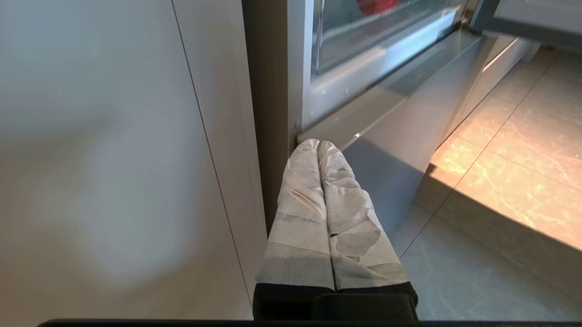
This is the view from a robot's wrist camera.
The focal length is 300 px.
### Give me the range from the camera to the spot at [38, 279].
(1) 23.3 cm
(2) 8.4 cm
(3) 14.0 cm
1

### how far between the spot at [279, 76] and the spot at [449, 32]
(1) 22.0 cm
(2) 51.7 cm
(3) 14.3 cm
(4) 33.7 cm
2

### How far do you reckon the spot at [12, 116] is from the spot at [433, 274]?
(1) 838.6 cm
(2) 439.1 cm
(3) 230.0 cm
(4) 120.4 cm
4

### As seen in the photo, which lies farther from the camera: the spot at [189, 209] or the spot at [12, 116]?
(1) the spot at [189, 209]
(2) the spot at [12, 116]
1

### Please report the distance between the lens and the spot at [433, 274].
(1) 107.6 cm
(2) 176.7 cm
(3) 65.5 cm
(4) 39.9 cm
1

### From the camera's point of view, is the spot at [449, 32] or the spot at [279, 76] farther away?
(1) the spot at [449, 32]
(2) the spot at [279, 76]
1

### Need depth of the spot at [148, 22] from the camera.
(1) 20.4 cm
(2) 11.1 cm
1

